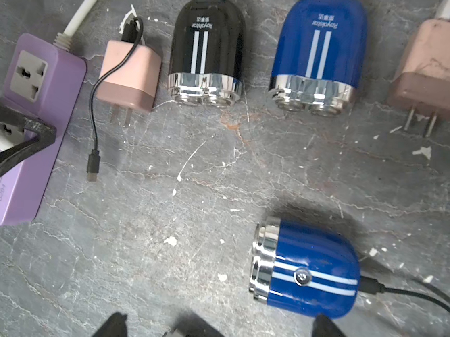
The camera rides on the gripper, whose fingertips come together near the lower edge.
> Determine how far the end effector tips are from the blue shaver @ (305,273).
About 9.5 centimetres
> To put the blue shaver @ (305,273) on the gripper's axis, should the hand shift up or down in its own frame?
Down
